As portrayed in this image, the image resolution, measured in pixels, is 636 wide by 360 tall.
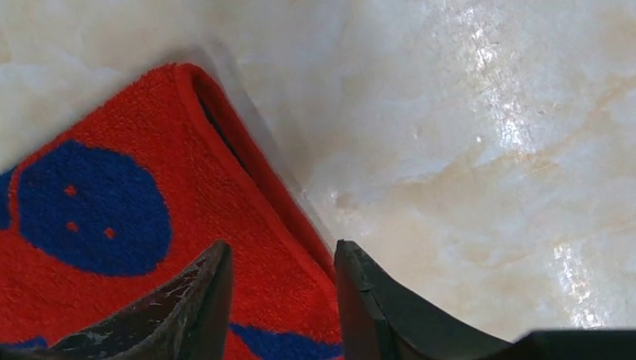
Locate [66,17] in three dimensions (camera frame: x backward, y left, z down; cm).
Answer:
(-14.0, 7.6, -4.9)

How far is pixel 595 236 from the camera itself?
0.17 meters

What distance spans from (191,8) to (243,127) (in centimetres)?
3.9

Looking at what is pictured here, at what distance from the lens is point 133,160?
15.8 centimetres

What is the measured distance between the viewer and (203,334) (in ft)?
0.31

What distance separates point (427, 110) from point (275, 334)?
10.3cm

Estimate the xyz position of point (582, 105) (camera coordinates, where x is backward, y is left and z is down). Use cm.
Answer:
(-14.5, -8.0, -2.2)

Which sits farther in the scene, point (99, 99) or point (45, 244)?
point (45, 244)

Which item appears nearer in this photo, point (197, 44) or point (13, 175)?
point (197, 44)

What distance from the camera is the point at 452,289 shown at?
17.8 cm

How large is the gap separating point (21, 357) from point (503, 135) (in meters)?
0.14

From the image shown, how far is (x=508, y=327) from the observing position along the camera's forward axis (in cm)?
18.5

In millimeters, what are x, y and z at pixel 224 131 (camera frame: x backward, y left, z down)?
(-152, 30, -16)

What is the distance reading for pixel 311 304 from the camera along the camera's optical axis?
0.18 metres

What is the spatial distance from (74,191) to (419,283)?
13.0 cm

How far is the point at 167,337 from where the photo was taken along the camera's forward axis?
7.4cm

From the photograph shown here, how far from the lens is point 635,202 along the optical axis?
159 millimetres

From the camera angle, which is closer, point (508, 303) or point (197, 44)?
point (197, 44)

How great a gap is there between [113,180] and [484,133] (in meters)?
0.12

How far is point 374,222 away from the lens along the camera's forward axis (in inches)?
6.57
